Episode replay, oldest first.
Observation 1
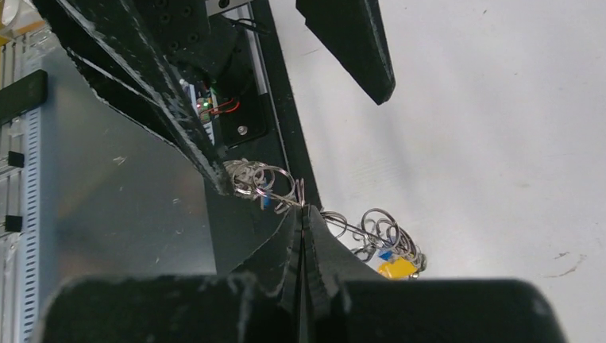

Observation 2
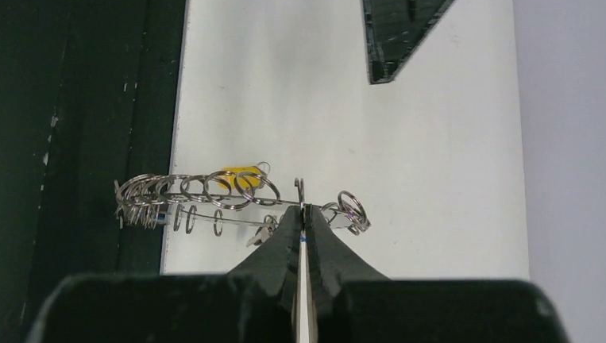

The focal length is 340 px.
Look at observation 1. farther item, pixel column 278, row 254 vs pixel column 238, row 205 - Pixel column 238, row 205
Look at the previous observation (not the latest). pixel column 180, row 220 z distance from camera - 50.5 centimeters
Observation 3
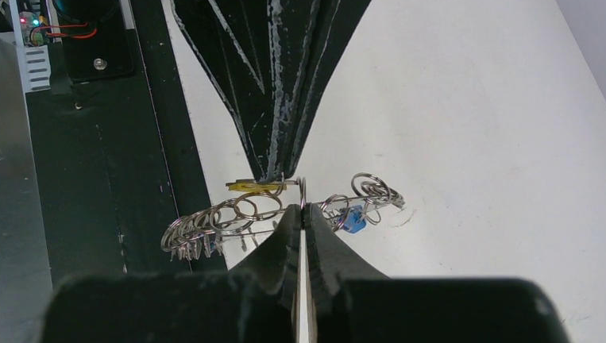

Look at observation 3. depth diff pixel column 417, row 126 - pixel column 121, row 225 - 12.2 centimeters
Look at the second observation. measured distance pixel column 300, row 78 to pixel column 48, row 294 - 33.4 centimeters
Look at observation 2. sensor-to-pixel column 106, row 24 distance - 31.9 centimeters
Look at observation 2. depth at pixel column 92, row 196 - 30.0 centimeters
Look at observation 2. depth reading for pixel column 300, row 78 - 43.1 centimeters
